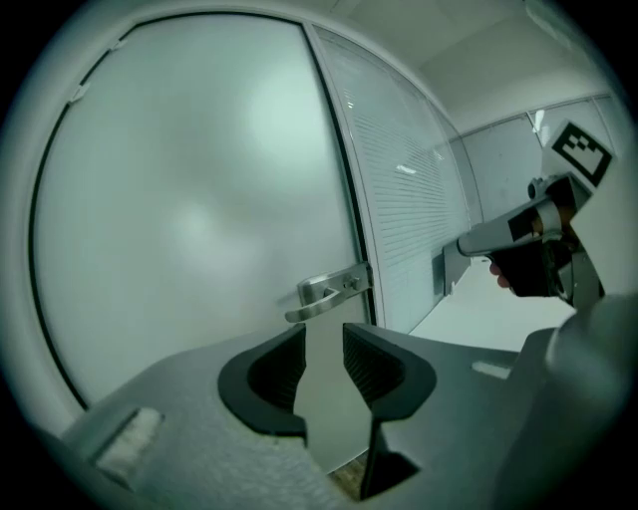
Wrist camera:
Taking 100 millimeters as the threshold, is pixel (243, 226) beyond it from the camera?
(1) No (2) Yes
(2) Yes
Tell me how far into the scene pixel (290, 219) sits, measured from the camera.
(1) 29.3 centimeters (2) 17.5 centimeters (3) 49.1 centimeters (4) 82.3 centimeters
(1) 29.3 centimeters
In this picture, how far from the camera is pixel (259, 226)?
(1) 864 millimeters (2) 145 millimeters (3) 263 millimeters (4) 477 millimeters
(3) 263 millimeters
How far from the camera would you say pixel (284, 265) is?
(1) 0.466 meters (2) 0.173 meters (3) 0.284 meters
(3) 0.284 meters
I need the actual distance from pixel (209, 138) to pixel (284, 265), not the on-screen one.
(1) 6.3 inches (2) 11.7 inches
(2) 11.7 inches
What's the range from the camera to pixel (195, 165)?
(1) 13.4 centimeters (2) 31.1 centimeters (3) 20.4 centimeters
(3) 20.4 centimeters
